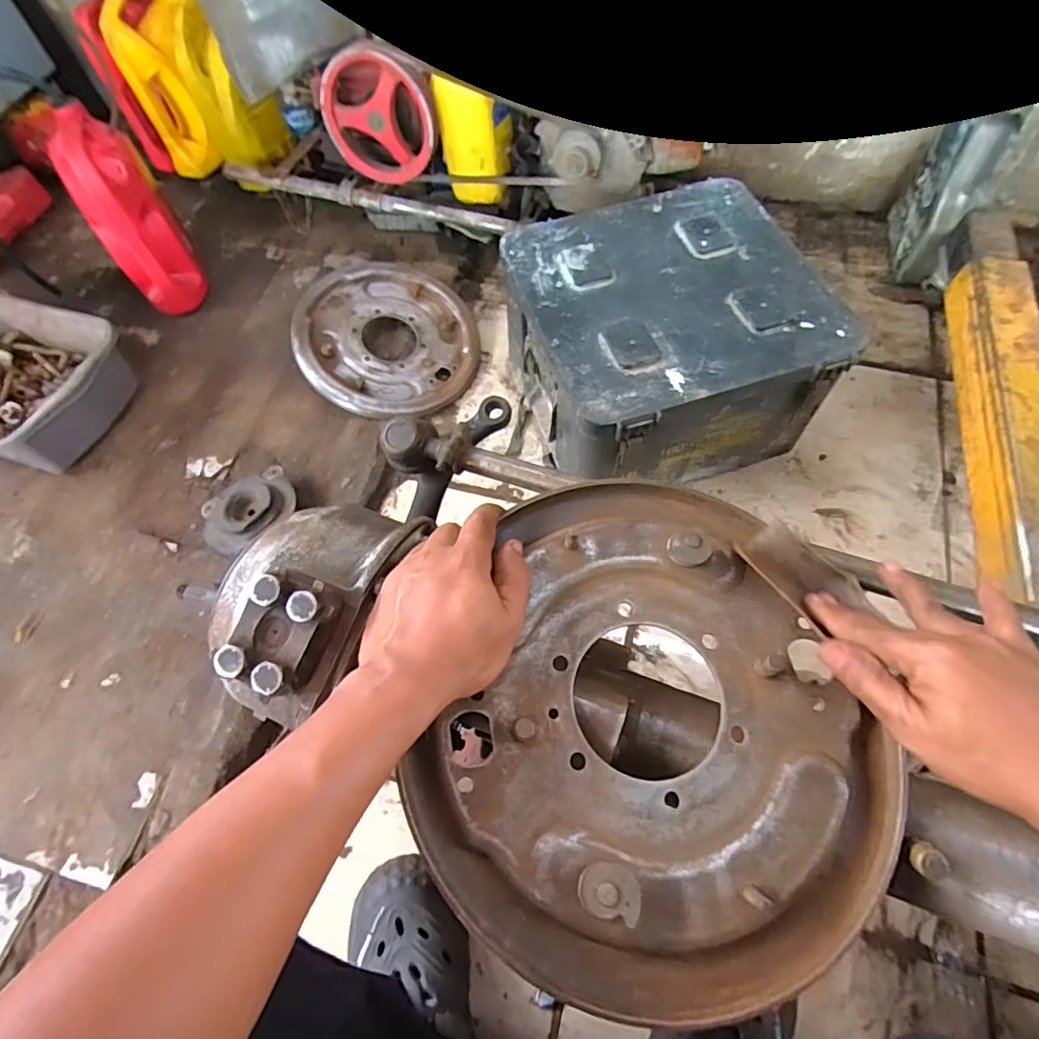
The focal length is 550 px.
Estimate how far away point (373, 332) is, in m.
0.898
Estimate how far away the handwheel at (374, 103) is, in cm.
84.5
